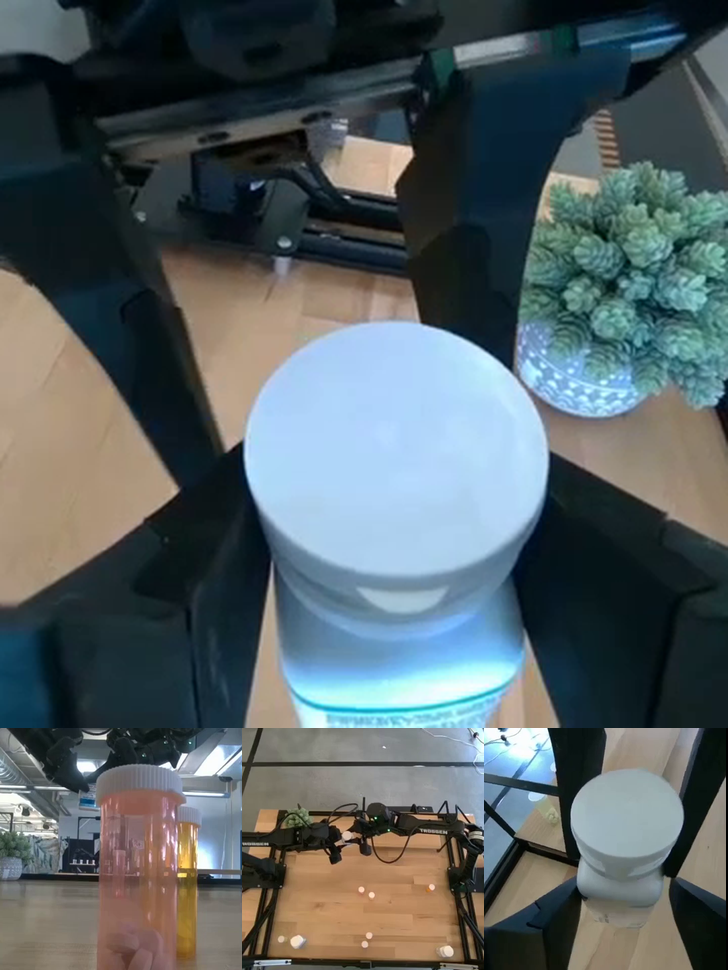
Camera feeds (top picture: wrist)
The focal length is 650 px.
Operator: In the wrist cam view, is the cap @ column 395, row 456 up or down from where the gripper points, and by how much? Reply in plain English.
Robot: In the wrist camera image, the vertical offset of the cap @ column 395, row 456 from the gripper's pointing line is 16 millimeters up.
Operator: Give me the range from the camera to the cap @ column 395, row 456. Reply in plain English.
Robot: The distance between the camera and the cap @ column 395, row 456 comes out to 82 millimeters.
